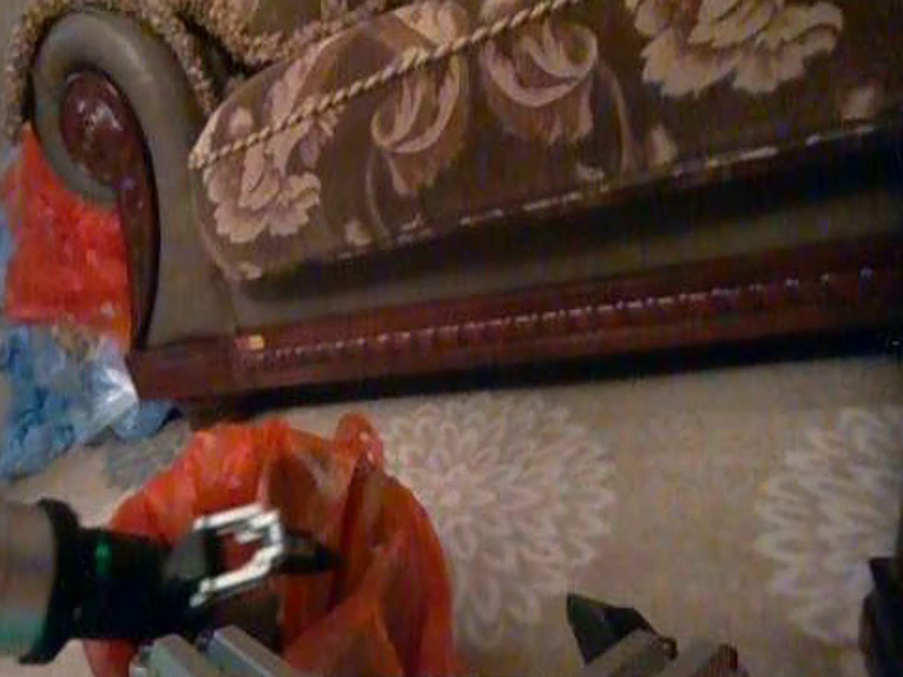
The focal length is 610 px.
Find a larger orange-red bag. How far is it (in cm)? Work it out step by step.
Pixel: (265, 465)
Edge pixels: (192, 438), (450, 632)
Size in the image = √((450 − 192)² + (632 − 438)²) = 323 px
True size ≈ 24.8 cm
Distance from the camera = focal length × true size ÷ size in the image = 610 × 24.8 ÷ 323 = 46.8 cm
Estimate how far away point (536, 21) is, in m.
0.70
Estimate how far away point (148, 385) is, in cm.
119.8
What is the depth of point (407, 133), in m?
0.78
